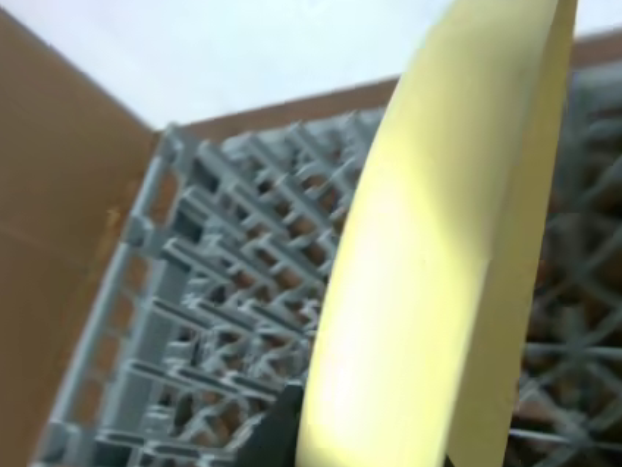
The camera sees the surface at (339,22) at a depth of 45.9 centimeters.
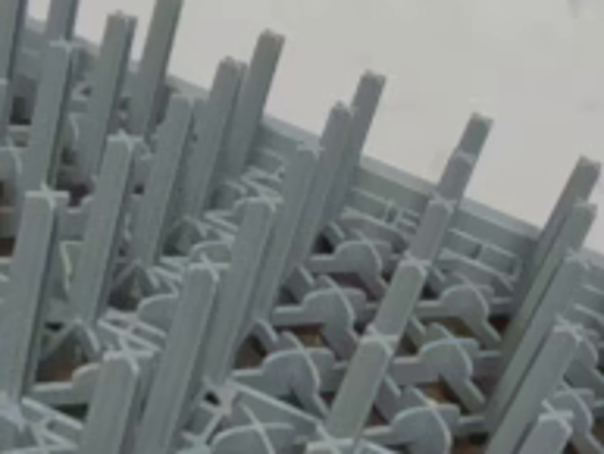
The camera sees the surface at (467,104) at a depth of 60.0 centimeters.
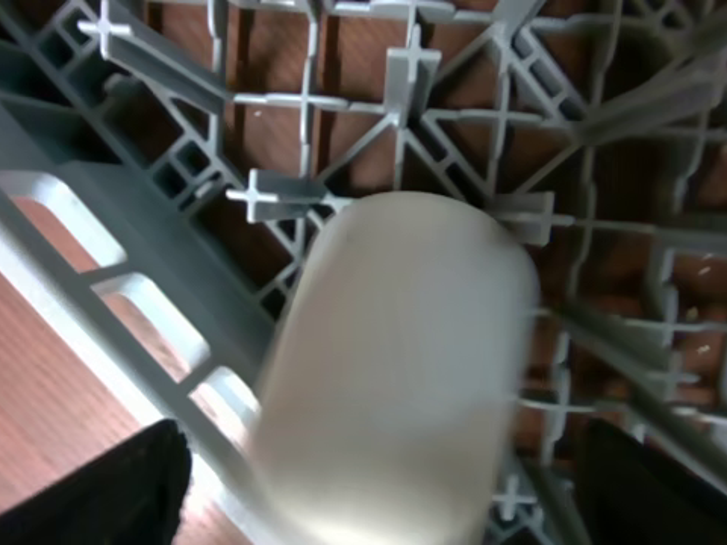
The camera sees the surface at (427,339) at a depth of 11.7 centimeters.
